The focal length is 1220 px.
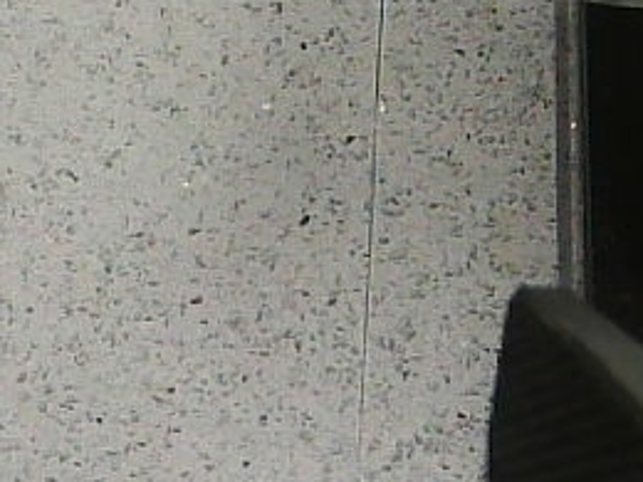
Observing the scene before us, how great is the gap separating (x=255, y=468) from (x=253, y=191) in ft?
0.255

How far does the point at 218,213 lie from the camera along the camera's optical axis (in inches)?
14.09

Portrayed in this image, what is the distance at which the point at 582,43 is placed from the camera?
38.6 cm

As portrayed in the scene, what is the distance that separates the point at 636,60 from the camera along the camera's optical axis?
1.264 ft

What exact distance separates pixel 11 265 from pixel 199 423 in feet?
0.227

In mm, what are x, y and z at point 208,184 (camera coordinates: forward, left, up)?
(360, 33, 16)

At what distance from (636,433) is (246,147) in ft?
0.904

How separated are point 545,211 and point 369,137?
55mm

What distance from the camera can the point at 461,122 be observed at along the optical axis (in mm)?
375

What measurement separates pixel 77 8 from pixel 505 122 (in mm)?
136

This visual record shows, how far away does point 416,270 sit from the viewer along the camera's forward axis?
0.360 metres

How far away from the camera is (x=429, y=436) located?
34.7cm

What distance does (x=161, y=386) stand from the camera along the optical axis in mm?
342

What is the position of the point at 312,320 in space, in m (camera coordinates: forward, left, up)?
(0.352, 0.003, -0.022)

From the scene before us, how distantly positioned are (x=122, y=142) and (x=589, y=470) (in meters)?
0.273

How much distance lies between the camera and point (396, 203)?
365mm

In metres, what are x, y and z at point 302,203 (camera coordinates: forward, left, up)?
(0.362, 0.005, 0.011)

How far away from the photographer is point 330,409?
0.346 meters
